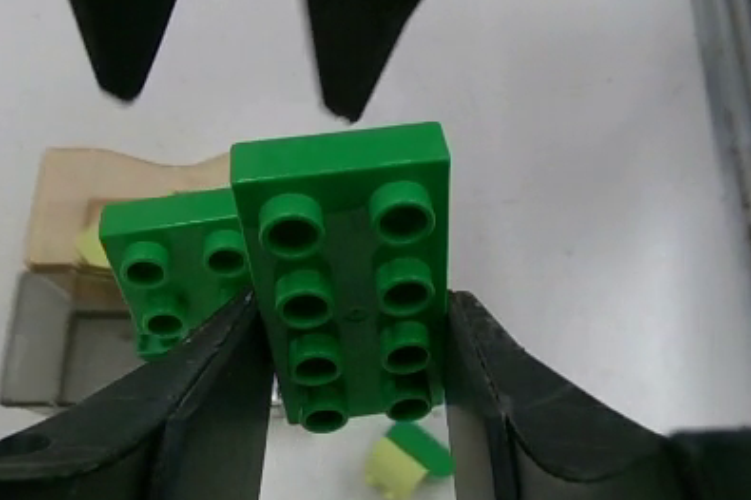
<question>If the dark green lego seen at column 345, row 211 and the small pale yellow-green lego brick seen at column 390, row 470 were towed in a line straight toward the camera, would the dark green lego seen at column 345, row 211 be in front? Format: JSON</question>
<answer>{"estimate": "yes"}</answer>
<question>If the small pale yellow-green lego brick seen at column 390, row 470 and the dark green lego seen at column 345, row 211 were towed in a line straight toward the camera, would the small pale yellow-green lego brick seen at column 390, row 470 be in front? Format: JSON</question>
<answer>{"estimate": "no"}</answer>
